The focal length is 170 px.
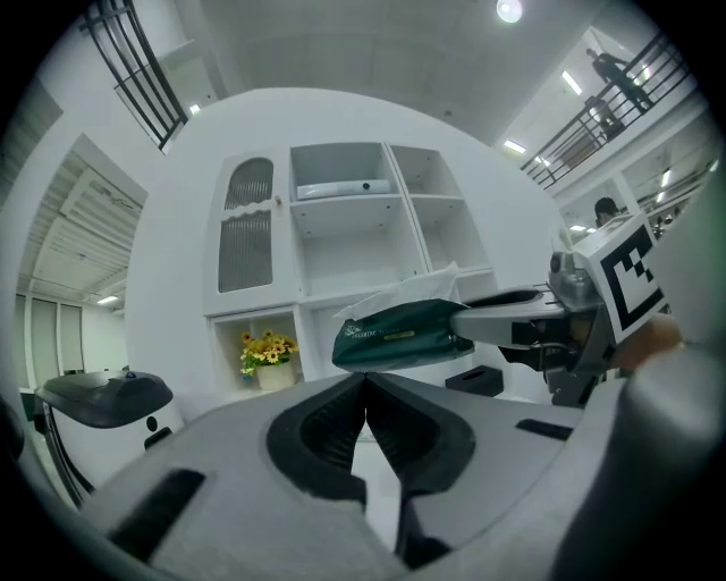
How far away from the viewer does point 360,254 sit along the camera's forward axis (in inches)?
29.70

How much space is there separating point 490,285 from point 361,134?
1110 millimetres

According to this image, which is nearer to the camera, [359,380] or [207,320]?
[359,380]

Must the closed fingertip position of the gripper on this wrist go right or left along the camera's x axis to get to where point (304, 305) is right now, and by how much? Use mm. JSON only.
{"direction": "left", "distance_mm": 190}

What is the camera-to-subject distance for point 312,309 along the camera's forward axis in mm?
662

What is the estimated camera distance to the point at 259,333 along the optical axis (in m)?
0.62

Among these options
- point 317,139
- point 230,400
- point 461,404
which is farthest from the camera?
point 317,139

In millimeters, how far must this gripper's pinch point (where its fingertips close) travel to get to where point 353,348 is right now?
42

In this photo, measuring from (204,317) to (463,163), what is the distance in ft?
4.51

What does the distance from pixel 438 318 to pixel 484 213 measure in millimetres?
843

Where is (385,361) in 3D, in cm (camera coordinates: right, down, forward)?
(2.0, 6.7, 15.0)

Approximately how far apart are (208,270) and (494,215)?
121.0 centimetres

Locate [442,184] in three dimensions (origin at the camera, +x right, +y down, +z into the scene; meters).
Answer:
(0.382, -0.507, 0.708)

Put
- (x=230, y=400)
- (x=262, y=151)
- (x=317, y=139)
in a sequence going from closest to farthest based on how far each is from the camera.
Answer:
(x=230, y=400)
(x=262, y=151)
(x=317, y=139)

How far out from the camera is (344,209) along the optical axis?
1.902ft

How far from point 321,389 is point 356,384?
0.02 metres

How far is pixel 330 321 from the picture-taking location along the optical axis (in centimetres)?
68.3

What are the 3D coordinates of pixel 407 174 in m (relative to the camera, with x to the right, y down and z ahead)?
(0.236, -0.617, 0.801)

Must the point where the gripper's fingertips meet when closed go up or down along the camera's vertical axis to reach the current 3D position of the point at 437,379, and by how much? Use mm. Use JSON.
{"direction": "down", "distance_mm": 362}

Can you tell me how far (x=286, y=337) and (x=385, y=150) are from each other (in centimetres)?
83.4

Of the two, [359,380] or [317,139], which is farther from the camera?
[317,139]

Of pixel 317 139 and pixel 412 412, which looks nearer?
pixel 412 412

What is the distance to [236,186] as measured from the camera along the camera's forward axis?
48.6 centimetres

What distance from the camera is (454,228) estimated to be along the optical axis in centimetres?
71.3

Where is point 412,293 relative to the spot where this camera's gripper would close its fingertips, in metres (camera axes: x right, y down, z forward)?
(0.039, -0.050, 0.050)

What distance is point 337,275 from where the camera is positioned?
72.2cm

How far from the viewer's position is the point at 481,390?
1.683ft
